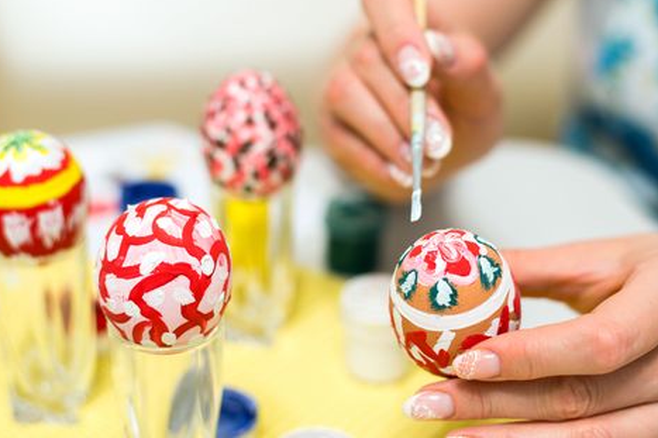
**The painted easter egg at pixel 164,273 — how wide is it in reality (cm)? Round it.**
4 cm

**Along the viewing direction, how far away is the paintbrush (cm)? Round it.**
50 cm

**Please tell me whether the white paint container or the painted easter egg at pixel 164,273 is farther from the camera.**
the white paint container

